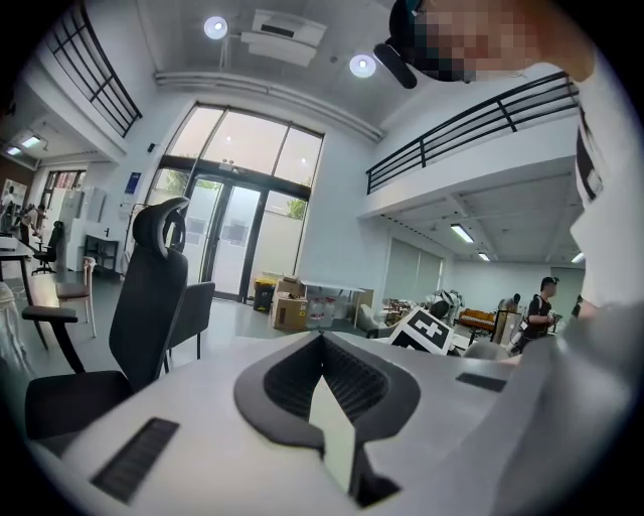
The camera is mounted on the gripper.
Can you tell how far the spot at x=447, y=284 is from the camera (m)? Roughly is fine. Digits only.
5.1
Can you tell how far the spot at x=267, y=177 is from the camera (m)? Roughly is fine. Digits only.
3.0
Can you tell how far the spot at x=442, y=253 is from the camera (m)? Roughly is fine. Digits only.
5.0
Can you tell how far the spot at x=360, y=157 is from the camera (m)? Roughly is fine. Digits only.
3.5
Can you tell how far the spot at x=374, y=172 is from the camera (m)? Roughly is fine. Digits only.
3.4
